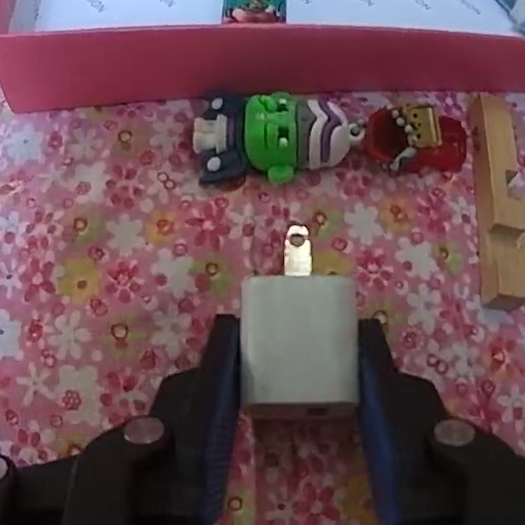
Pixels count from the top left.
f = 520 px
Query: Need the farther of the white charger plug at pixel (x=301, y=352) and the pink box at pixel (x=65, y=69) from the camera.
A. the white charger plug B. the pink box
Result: B
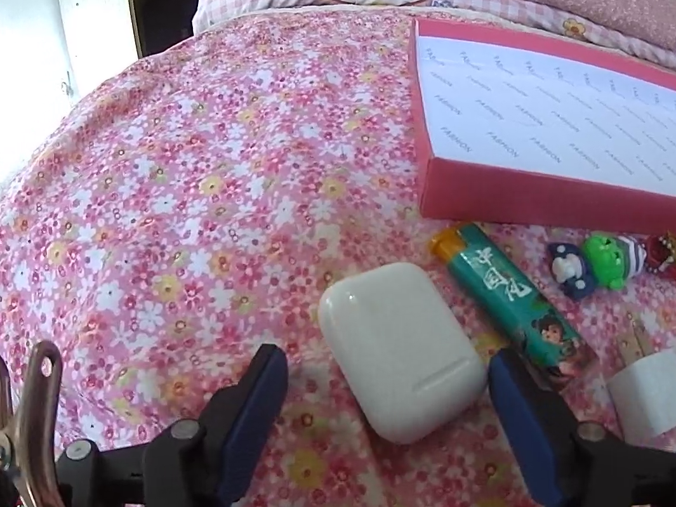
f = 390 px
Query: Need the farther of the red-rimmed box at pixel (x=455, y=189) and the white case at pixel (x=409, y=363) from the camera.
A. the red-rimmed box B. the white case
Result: A
